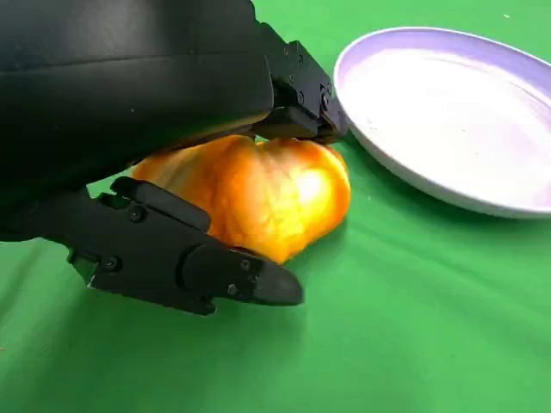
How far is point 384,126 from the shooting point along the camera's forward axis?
8.79 inches

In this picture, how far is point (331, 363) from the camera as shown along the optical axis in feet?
0.449

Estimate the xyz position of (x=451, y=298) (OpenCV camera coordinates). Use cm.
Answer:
(8.0, 4.3, 15.8)

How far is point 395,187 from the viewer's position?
0.643 ft

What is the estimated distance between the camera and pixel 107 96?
2.37 inches

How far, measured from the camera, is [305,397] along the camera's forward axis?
0.129 meters

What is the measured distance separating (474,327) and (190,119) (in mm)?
151

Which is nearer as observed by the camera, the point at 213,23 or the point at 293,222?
the point at 213,23

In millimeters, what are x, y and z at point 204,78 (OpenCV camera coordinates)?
(-16, -28, 73)

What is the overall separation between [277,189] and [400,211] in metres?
0.086

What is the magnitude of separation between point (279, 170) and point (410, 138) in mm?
122

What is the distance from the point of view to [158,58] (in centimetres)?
6.6

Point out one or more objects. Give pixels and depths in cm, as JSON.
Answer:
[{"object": "plate", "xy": [448, 113], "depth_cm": 23.8}]

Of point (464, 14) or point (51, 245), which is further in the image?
point (464, 14)

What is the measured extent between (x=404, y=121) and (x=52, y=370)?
232mm

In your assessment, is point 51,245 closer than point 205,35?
No

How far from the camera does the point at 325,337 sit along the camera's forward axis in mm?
143

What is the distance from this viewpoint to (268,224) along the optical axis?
5.02 inches
